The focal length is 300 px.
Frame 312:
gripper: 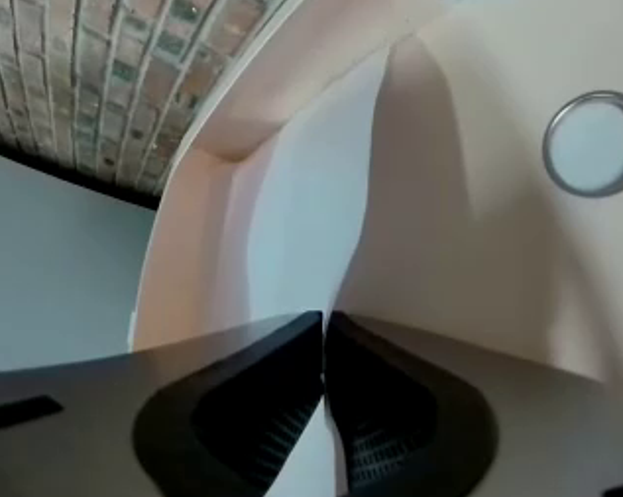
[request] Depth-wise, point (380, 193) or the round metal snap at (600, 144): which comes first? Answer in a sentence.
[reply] Looking at point (380, 193) and the round metal snap at (600, 144), the camera sits closer to the round metal snap at (600, 144).
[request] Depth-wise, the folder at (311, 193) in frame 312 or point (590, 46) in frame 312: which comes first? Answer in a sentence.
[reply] Comparing the folder at (311, 193) in frame 312 and point (590, 46) in frame 312, the smaller distance from the camera belongs to point (590, 46) in frame 312.
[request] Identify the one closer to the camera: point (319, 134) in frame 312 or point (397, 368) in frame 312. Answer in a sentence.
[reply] Looking at point (319, 134) in frame 312 and point (397, 368) in frame 312, the camera sits closer to point (397, 368) in frame 312.
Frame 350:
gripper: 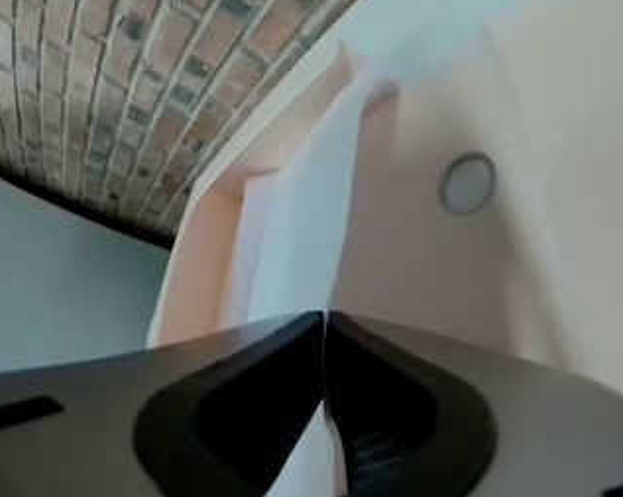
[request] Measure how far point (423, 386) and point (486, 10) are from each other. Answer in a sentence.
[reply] A straight line from point (423, 386) to point (486, 10) would be 18.4 centimeters long.
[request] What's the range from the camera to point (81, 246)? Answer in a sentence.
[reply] Point (81, 246) has a depth from the camera of 68.5 centimeters.
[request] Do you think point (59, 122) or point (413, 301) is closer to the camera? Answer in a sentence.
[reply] Of point (59, 122) and point (413, 301), the shallower in depth is point (413, 301).
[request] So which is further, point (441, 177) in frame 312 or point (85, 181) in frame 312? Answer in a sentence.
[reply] Between point (441, 177) in frame 312 and point (85, 181) in frame 312, the more distant from the lens is point (85, 181) in frame 312.
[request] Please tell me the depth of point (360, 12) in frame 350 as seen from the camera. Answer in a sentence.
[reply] The z-distance from the camera to point (360, 12) in frame 350 is 24.6 centimeters.
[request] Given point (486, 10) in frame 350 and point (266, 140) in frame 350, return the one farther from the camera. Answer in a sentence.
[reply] Comparing point (486, 10) in frame 350 with point (266, 140) in frame 350, the object at greater depth is point (266, 140) in frame 350.
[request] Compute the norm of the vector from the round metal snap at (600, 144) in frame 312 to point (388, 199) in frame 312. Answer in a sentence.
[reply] Measured in 3D, the distance from the round metal snap at (600, 144) in frame 312 to point (388, 199) in frame 312 is 7.0 centimeters.
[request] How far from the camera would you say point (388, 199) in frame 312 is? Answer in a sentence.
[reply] In camera coordinates, point (388, 199) in frame 312 has a depth of 10.7 centimeters.
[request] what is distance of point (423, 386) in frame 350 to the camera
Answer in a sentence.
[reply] The camera is separated from point (423, 386) in frame 350 by 7.3 centimeters.
